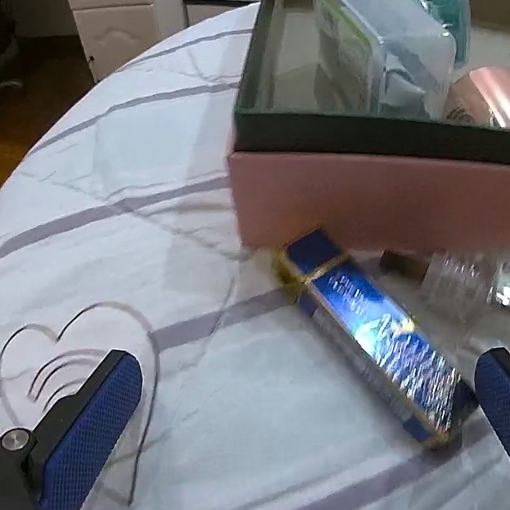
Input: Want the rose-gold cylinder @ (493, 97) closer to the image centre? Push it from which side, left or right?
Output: right
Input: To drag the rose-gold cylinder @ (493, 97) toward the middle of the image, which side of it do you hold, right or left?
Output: left
